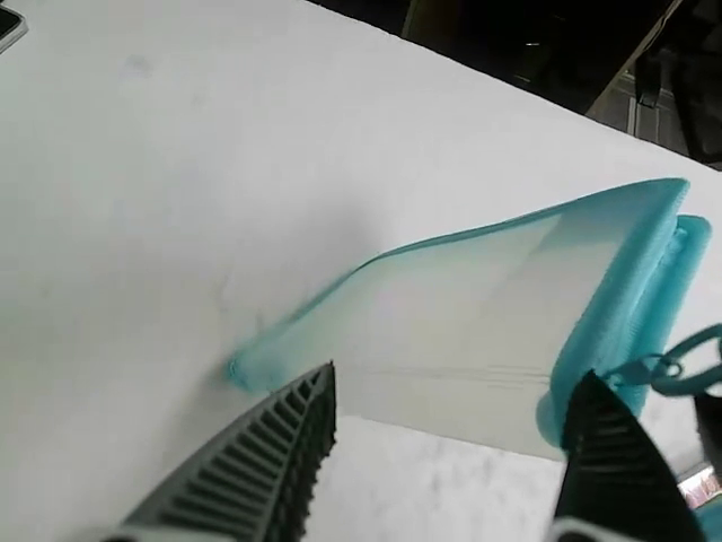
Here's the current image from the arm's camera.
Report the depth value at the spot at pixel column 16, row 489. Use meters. Looks like 0.265m.
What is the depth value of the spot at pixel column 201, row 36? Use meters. It's 0.456m away.
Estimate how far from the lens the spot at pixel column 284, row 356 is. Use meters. Somewhere near 0.324m.
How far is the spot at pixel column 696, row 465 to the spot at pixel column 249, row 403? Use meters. I'd say 0.302m.
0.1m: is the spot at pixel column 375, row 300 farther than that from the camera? Yes
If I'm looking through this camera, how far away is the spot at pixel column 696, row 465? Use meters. The depth is 0.346m.
